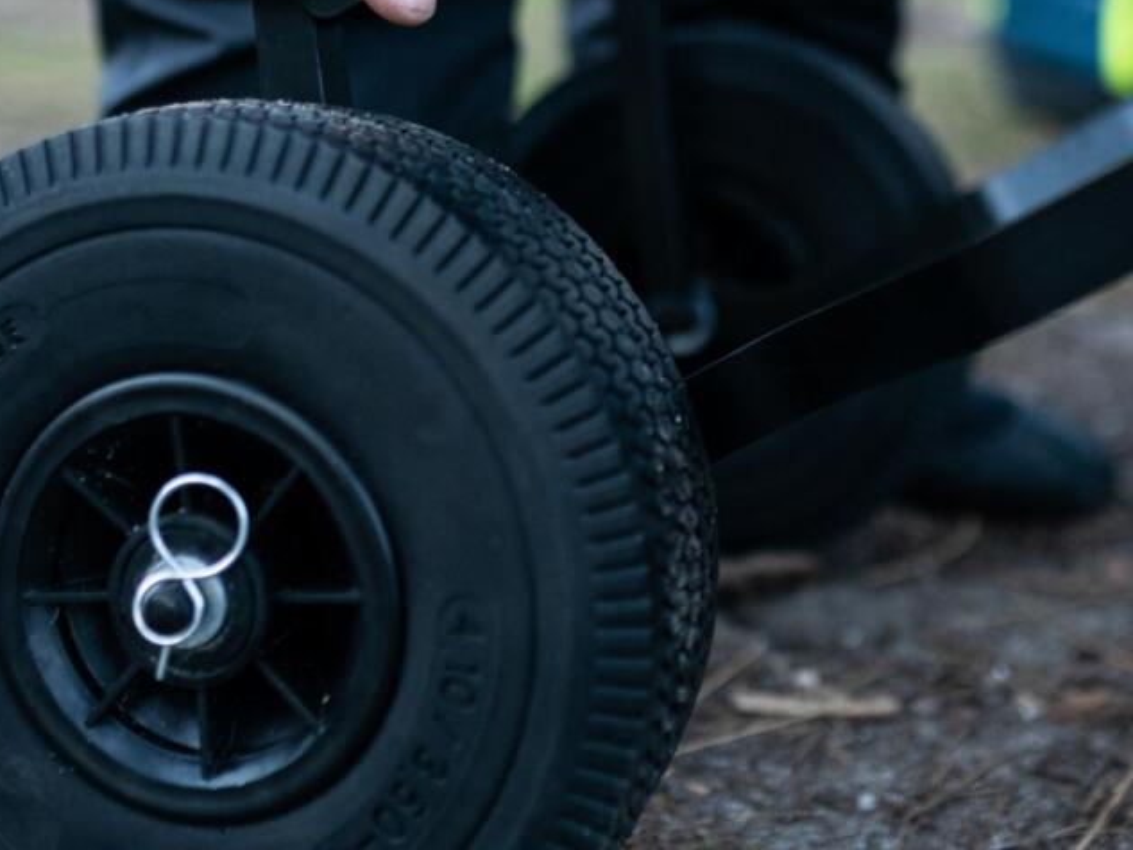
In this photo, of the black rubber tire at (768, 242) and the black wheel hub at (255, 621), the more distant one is the black rubber tire.
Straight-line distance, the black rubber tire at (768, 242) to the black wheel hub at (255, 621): 0.494 m.
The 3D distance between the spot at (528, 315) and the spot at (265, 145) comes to 0.086 m.
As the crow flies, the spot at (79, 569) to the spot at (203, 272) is 0.101 m.
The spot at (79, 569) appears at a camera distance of 0.846 m.
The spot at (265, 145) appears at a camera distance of 0.810 m.
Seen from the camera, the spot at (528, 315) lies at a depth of 0.786 m.
